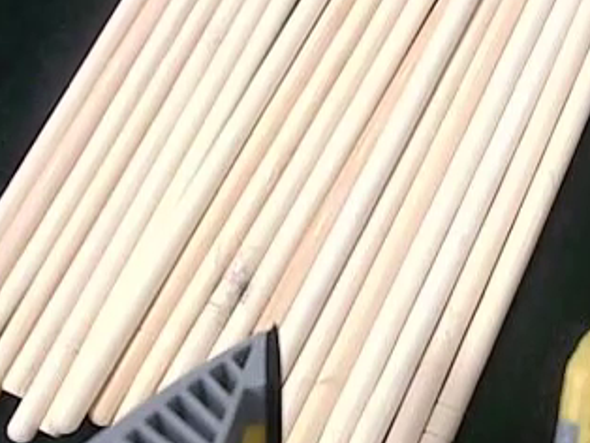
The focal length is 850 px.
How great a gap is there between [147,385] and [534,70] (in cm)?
10.4

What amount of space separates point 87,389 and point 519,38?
0.382ft

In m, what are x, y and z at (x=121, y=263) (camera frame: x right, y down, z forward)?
(-0.036, 0.009, 0.176)

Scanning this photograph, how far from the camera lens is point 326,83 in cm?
18.7

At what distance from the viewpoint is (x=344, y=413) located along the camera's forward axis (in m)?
0.160

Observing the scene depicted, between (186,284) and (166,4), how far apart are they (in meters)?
0.069

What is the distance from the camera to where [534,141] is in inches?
6.92

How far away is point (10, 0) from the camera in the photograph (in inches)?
8.19

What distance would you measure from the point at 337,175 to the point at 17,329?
72 mm

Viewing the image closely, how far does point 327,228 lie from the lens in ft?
0.572

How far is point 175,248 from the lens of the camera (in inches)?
6.94

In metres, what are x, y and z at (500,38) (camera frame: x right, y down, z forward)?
(0.045, -0.040, 0.186)

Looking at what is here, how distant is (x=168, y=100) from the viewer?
19.0 centimetres

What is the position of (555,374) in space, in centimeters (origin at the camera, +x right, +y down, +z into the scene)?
(4.9, 2.9, 16.0)

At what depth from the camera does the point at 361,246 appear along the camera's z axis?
172 mm

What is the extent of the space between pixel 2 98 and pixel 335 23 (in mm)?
78

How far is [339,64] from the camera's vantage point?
0.619 feet

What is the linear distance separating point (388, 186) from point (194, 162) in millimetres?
42
